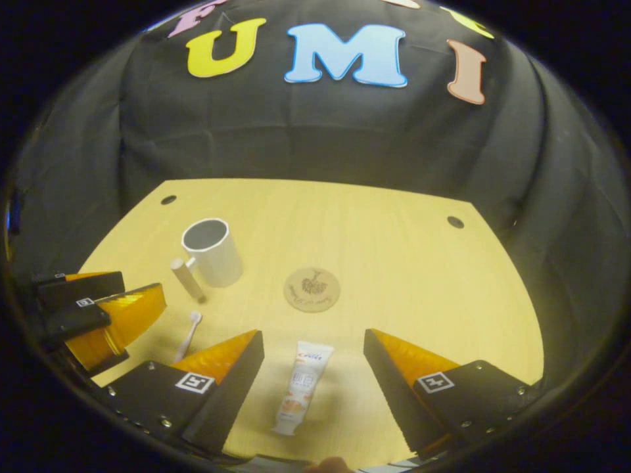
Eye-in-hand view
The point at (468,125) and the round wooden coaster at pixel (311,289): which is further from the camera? the point at (468,125)
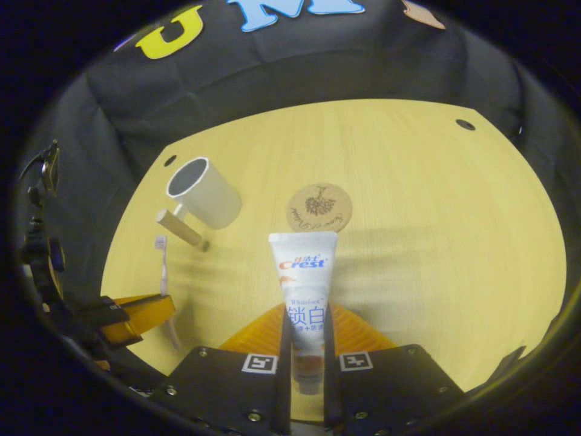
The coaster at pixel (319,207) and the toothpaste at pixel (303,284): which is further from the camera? the coaster
